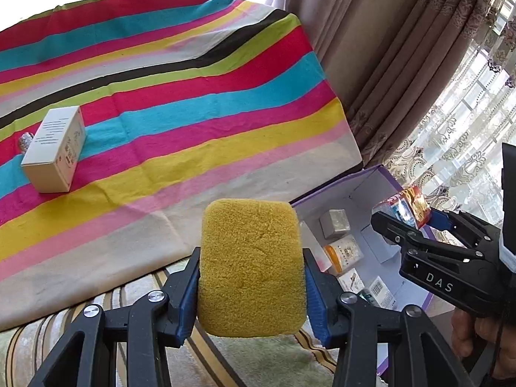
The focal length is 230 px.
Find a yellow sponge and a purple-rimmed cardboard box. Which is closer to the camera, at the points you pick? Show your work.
Yellow sponge: pixel (252, 269), depth ~ 9.8 cm
Purple-rimmed cardboard box: pixel (374, 189), depth ~ 41.3 cm
Compare the depths: 9.8 < 41.3
Answer: yellow sponge
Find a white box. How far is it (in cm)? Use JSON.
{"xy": [66, 122], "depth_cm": 18.9}
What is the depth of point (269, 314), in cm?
9.0
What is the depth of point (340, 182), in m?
0.33
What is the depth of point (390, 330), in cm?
6.0
